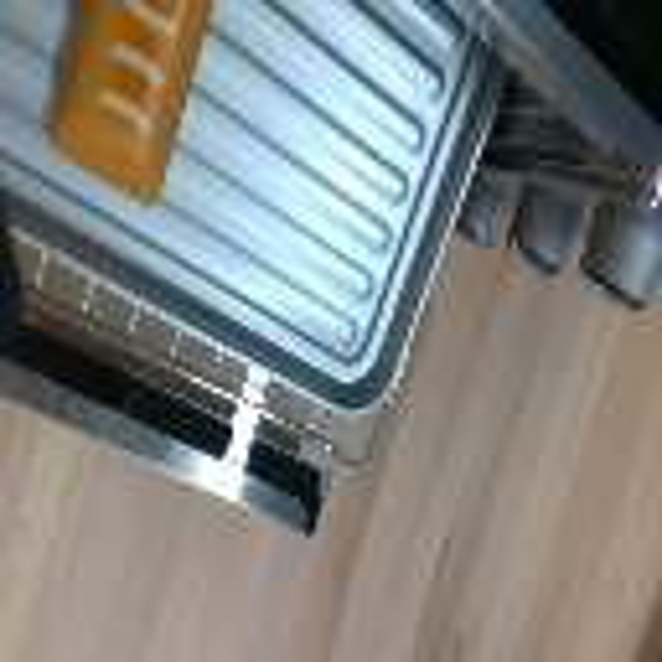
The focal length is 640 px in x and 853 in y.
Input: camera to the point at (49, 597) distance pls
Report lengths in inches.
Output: About 16.4 in.
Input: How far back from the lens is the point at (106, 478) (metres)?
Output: I'd say 0.416 m.
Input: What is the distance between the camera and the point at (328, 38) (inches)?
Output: I'd estimate 12.4 in.
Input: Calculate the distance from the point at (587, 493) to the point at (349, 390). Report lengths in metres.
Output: Best guess: 0.290 m.
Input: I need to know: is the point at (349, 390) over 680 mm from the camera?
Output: no
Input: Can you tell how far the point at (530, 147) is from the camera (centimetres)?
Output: 31.3 cm.
